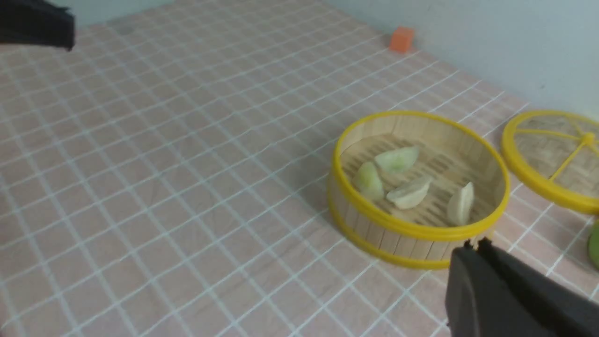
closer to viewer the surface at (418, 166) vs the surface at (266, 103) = surface at (418, 166)
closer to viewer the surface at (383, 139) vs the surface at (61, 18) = surface at (61, 18)
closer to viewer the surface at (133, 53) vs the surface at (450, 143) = surface at (450, 143)
